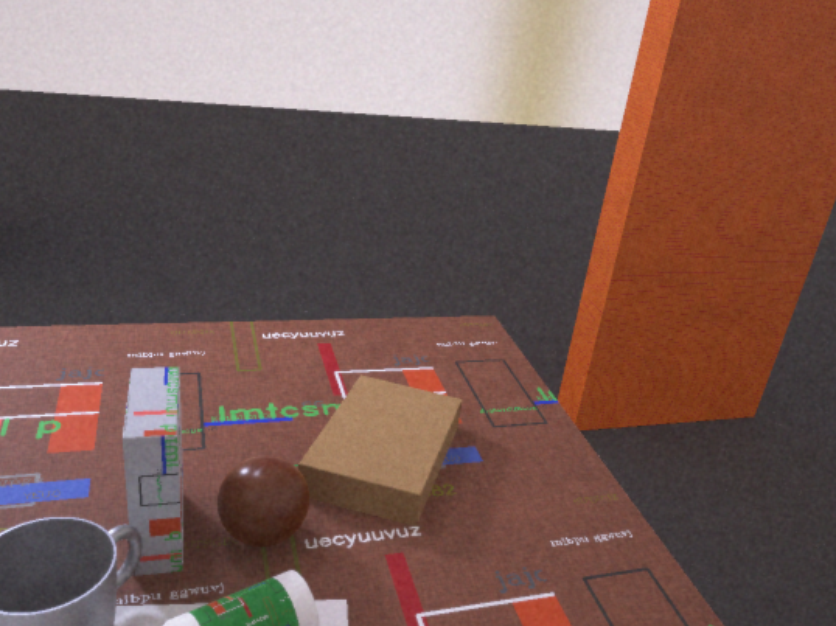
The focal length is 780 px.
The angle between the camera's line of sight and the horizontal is 26°.
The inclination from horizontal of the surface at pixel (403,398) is 0°.
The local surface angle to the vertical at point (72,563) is 6°.
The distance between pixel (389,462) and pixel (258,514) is 14.0 cm.
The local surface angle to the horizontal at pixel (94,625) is 85°.
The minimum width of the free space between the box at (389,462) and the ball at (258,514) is 2.0 cm.
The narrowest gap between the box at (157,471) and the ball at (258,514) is 2.7 cm.
